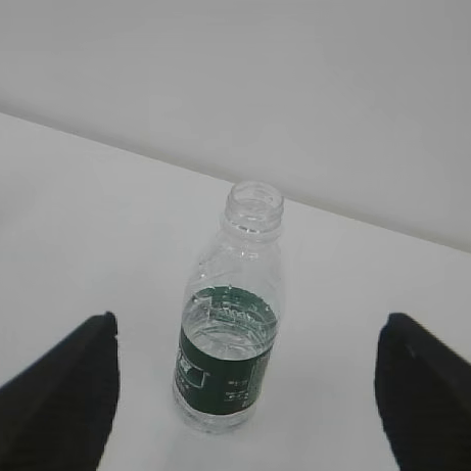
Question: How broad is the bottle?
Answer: approx. 5.7 centimeters

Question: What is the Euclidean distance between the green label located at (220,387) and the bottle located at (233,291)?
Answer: approx. 6.5 centimeters

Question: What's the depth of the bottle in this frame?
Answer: approx. 27.3 centimeters

